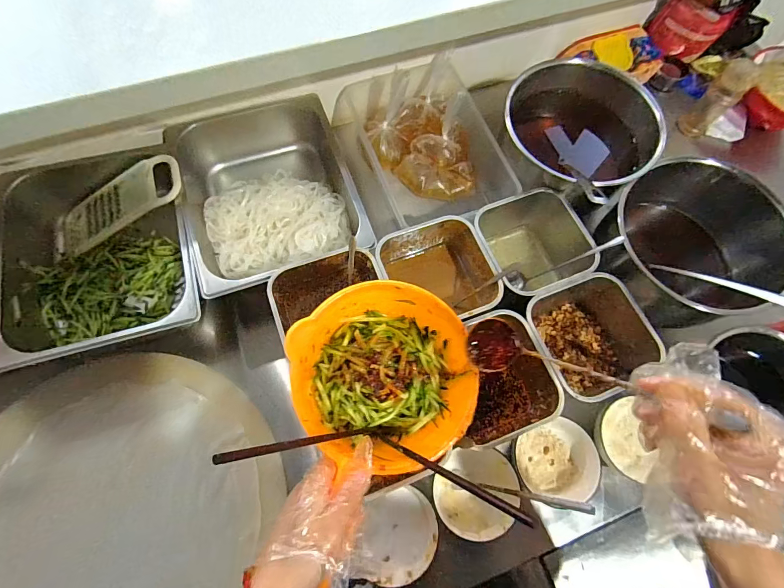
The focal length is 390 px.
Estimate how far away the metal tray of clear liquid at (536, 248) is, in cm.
64.4
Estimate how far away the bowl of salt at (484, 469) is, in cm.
53.5
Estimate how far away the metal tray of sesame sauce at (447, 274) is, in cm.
60.3
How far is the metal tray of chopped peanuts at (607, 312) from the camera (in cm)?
58.4
